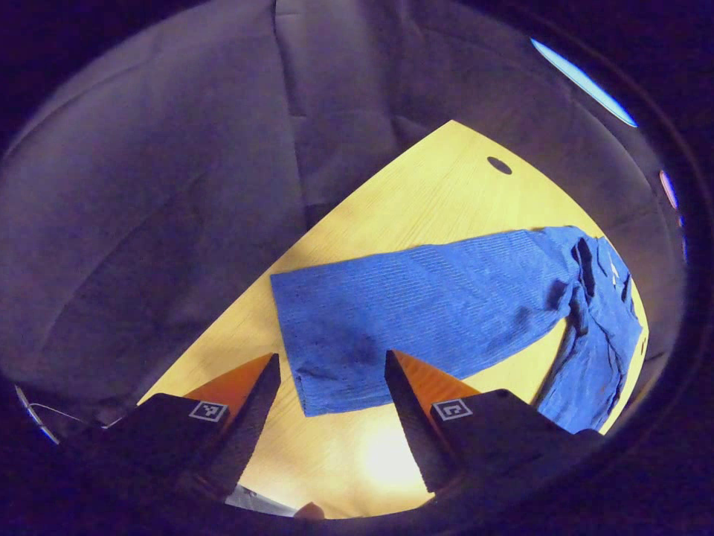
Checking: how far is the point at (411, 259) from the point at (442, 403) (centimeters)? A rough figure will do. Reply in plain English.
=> It's about 19 cm.
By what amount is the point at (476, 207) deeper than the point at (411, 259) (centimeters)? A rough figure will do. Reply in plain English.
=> Something like 6 cm.
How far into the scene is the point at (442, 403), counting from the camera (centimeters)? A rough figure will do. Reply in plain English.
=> Roughly 8 cm.
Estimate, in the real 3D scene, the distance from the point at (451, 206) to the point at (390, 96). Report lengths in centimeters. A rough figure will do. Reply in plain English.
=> Just about 37 cm.
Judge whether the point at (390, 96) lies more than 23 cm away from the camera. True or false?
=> true
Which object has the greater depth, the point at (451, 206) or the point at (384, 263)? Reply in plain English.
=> The point at (451, 206).
